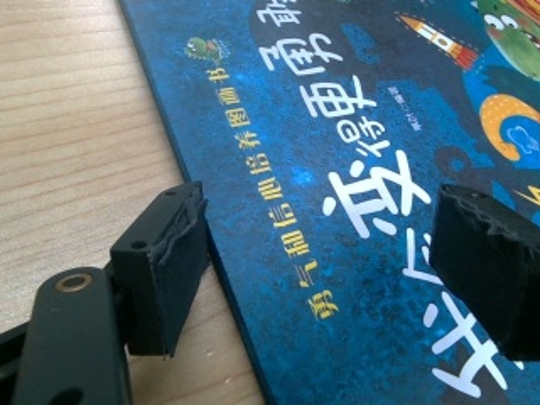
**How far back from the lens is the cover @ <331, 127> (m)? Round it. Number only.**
0.12

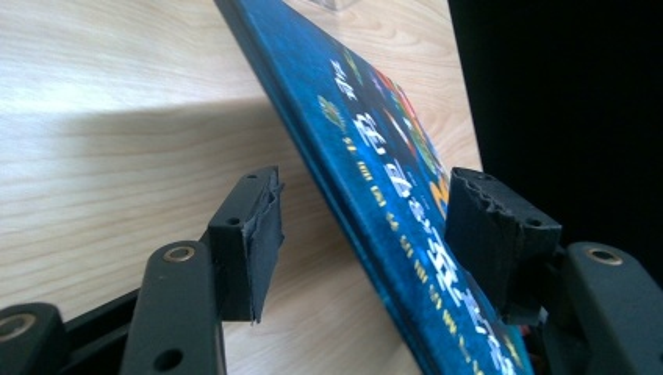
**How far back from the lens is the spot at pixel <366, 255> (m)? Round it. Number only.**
0.10

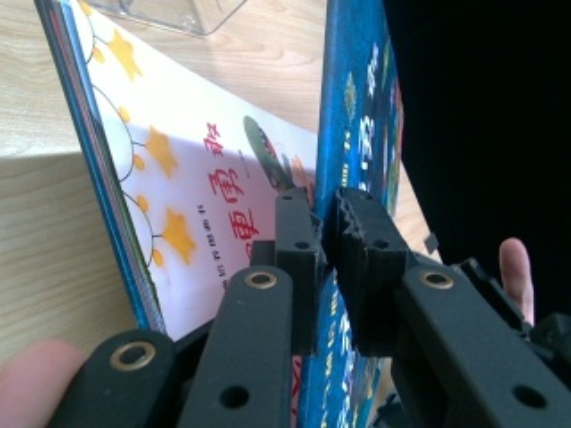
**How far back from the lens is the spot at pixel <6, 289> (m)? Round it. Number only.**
0.16

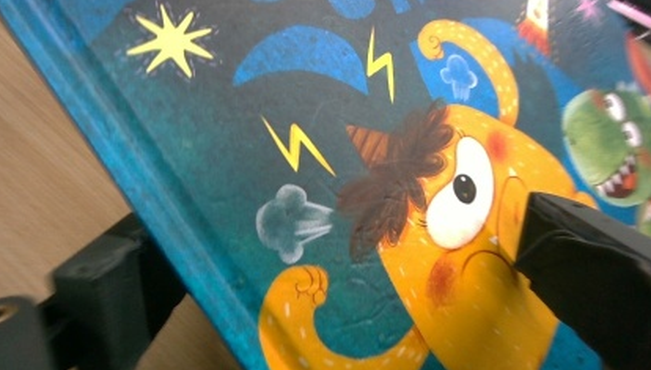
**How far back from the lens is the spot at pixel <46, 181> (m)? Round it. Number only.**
0.13

